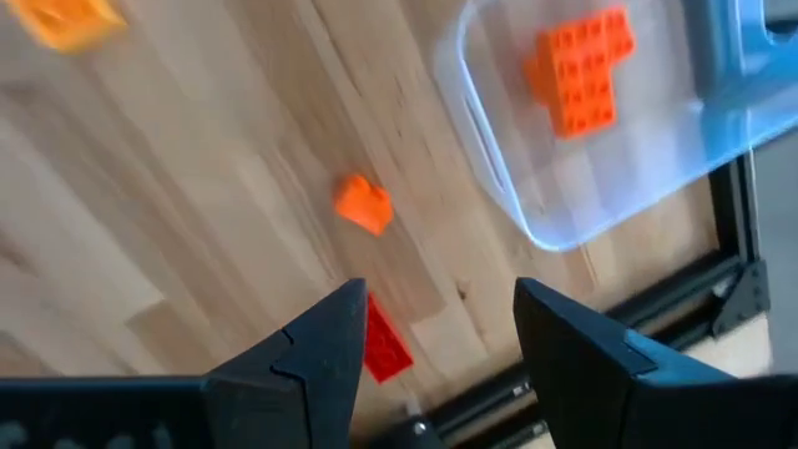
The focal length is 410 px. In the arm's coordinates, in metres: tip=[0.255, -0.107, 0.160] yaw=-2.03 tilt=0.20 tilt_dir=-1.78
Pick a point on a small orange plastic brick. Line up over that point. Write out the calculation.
Small orange plastic brick: pixel (67, 24)
Spot straight below the gripper: (372, 176)
Error right in the picture ≈ -0.149 m
Error up in the picture ≈ 0.083 m
Picture right, in the arm's axes = (cos(yaw), sin(yaw)) = (cos(-2.03), sin(-2.03)) = (-0.443, -0.896)
Picture up, in the arm's axes = (-sin(yaw), cos(yaw)) = (0.896, -0.443)
Move = error right * picture right + error up * picture up = -0.149 * (-0.443, -0.896) + 0.083 * (0.896, -0.443) = (0.140, 0.097) m
Goal = tip + move = (0.255, -0.107) + (0.140, 0.097) = (0.395, -0.010) m
Distance to move = sqrt(0.140^2 + 0.097^2) = 0.170 m
Lined up already (within 0.02 m)? 0.170 >= 0.02, so no
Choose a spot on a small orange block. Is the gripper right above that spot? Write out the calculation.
Small orange block: pixel (364, 207)
Spot straight below the gripper: (372, 176)
Error right in the picture ≈ -0.008 m
Error up in the picture ≈ -0.015 m
Picture right, in the arm's axes = (cos(yaw), sin(yaw)) = (cos(-2.03), sin(-2.03)) = (-0.443, -0.896)
Picture up, in the arm's axes = (-sin(yaw), cos(yaw)) = (0.896, -0.443)
Move = error right * picture right + error up * picture up = -0.008 * (-0.443, -0.896) + (-0.015) * (0.896, -0.443) = (-0.010, 0.014) m
Goal = tip + move = (0.255, -0.107) + (-0.010, 0.014) = (0.245, -0.093) m
Distance to move = sqrt((-0.010)^2 + 0.014^2) = 0.017 m
Lined up (within 0.02 m)? 0.017 < 0.02, so yes
